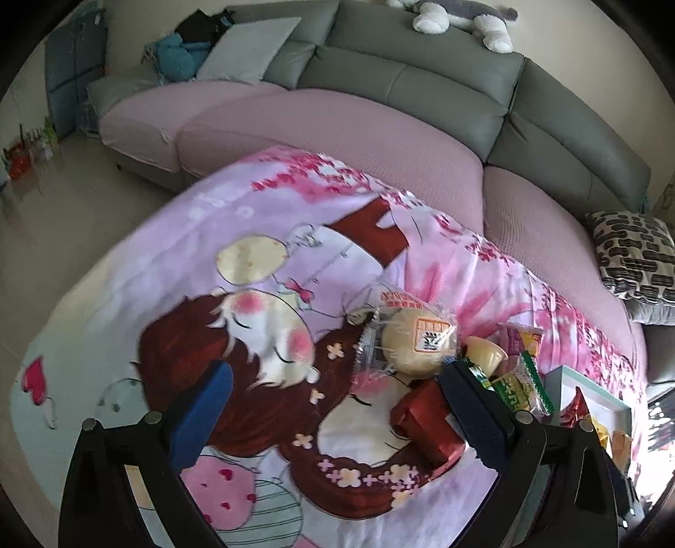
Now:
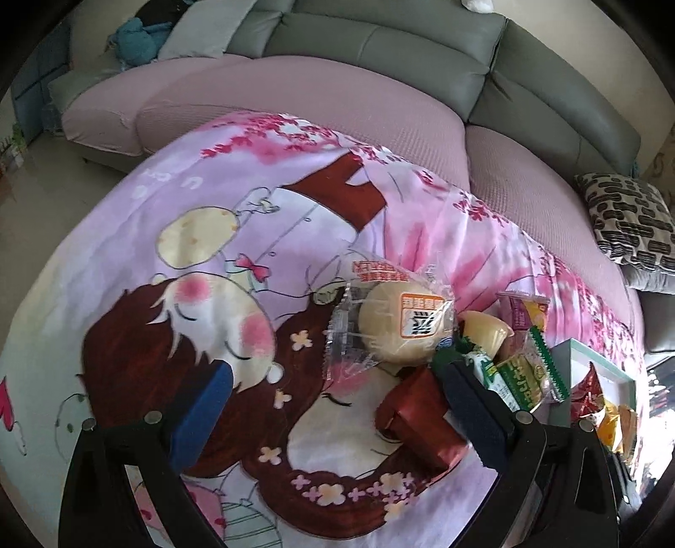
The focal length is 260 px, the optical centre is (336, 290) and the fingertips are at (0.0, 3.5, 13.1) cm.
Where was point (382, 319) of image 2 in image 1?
[401, 336]
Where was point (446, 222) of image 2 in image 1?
[457, 263]
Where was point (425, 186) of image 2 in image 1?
[442, 230]
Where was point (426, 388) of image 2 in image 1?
[432, 395]
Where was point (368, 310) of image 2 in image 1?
[390, 329]
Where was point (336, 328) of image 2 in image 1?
[365, 342]
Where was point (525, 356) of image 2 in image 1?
[516, 375]
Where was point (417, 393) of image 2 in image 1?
[425, 399]
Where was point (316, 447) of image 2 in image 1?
[341, 437]
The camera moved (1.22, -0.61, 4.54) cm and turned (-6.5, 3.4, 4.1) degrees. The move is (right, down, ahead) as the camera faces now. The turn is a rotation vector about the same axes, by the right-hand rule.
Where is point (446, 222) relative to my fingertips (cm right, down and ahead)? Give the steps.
In image 1: (457, 263)
Lens distortion: small
Corrected for the turn = (457, 263) rotated by (6.5, -3.4, -4.1) degrees = (438, 226)
Disparity in x = 438 − 446 = -8 px, too small to triangulate
Depth by eye ≈ 24.6 cm
Right of the camera ≈ 11.4 cm
Down from the camera ≈ -7.0 cm
Offset = (right, down, depth) − fingertips = (11.4, -7.0, 24.6) − (0.0, 3.5, 13.1) = (11.4, -10.5, 11.5) cm
Between the fingers? no
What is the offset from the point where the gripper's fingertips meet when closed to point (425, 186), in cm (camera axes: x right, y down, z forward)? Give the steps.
In image 1: (442, 230)
Lens distortion: too large to triangulate
Depth by eye ≈ 27.2 cm
Right of the camera ≈ 10.3 cm
Down from the camera ≈ -12.0 cm
Offset = (right, down, depth) − fingertips = (10.3, -12.0, 27.2) − (0.0, 3.5, 13.1) = (10.3, -15.5, 14.1) cm
Between the fingers? no
